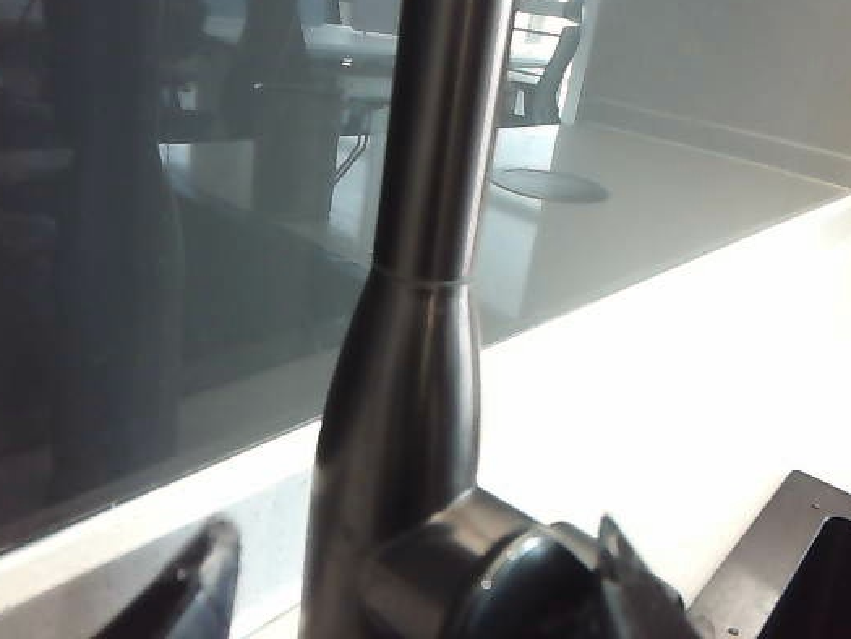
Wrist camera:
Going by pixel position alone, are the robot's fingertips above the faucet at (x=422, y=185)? No
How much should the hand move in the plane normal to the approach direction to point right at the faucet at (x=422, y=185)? 0.1 centimeters right; 4.0 centimeters up
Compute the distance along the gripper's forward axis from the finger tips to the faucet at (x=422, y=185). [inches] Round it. 1 inch
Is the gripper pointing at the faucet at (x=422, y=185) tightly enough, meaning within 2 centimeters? No
